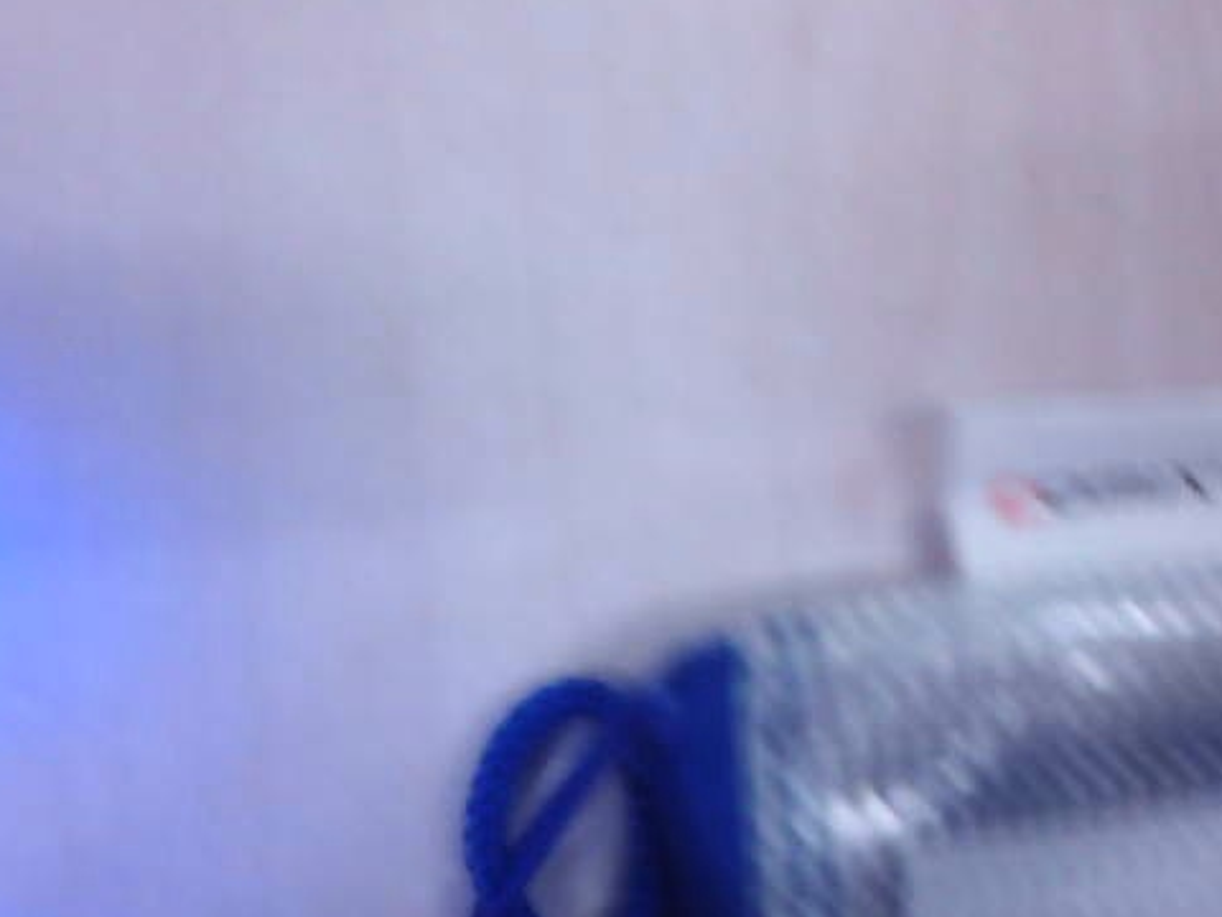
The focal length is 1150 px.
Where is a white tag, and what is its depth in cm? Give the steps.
Pixel: (1197, 475)
Edges: (1159, 396), (1173, 556)
Size in pixels = sqrt((1173 - 1159)^2 + (556 - 396)^2) = 161 px
True size ≈ 1.6 cm
Distance = focal length * true size / size in pixels = 1150 * 1.6 / 161 = 11.4 cm
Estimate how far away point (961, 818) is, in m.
0.110
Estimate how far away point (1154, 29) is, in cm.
12.1
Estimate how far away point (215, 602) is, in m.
0.110
